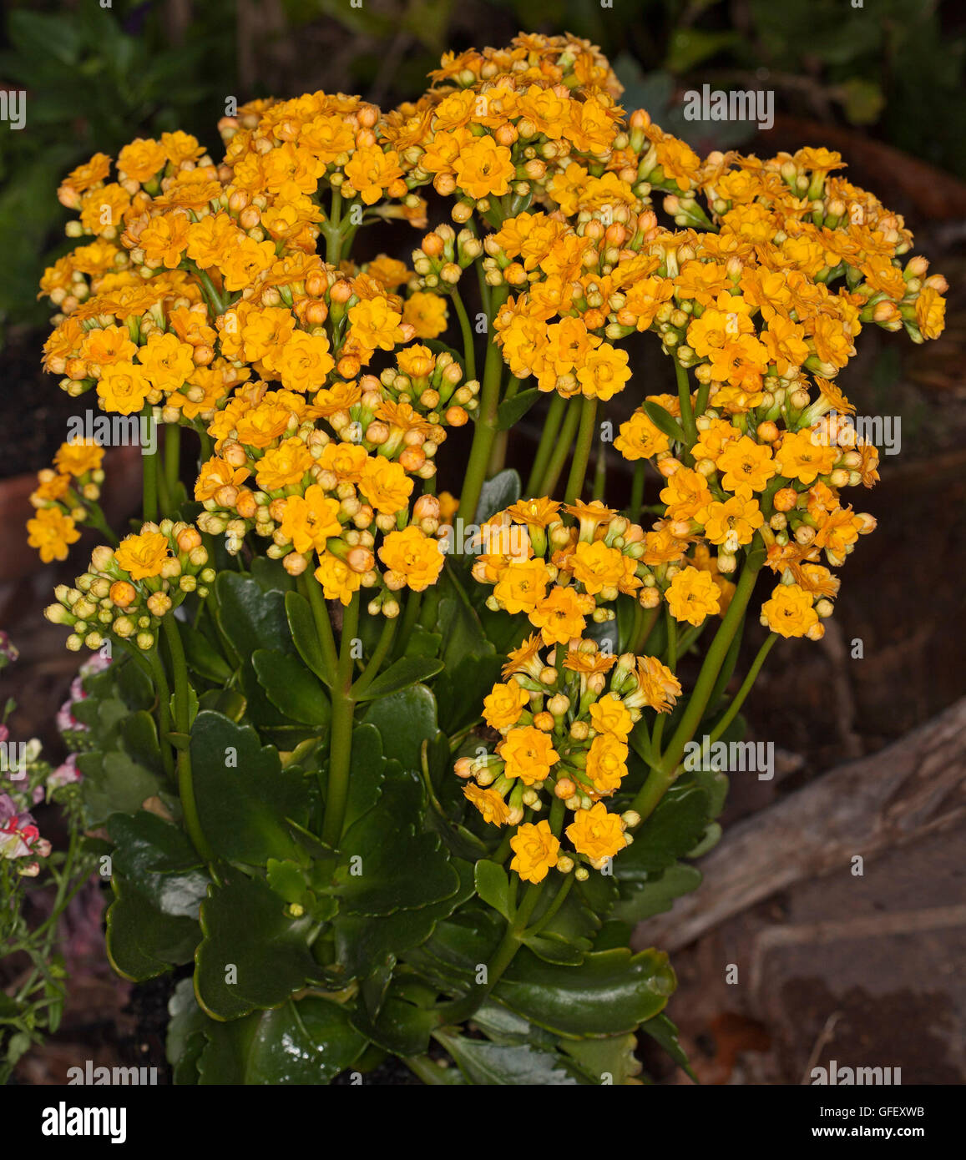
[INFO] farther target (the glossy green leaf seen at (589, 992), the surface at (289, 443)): the glossy green leaf seen at (589, 992)
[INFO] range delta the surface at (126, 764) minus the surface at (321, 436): 0.100 metres
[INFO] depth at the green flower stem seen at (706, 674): 0.421 metres
